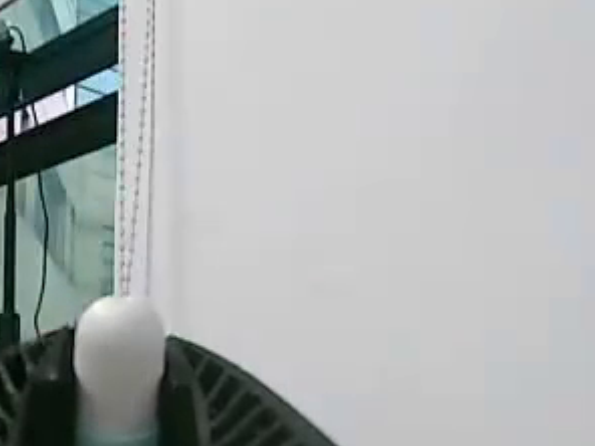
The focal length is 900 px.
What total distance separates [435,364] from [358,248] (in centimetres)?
9.3

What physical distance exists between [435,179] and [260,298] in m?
0.172

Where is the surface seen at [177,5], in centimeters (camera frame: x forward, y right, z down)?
(81.4, -10.8, -20.0)

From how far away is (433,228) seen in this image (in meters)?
0.601

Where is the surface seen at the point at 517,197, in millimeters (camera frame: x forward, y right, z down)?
(566, 131, -16)

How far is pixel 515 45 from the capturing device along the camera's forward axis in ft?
1.896

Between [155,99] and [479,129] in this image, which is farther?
[155,99]

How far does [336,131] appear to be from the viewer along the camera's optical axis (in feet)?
2.167

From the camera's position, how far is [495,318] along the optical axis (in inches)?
22.54

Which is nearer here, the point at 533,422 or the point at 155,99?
the point at 533,422

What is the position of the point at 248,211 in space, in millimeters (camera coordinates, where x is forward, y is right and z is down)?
(709, -38, -9)

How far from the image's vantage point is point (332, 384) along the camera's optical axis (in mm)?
645

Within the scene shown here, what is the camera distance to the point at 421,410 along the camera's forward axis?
1.969 ft

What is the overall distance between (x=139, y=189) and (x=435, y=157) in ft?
1.008

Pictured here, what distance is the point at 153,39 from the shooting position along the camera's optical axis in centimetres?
83.1

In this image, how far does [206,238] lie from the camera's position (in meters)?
0.737

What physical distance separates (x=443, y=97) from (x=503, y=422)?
0.673 ft

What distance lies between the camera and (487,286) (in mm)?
575

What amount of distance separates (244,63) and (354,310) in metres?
0.230

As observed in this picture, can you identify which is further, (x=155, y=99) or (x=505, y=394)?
(x=155, y=99)

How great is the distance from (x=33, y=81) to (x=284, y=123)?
0.730 m
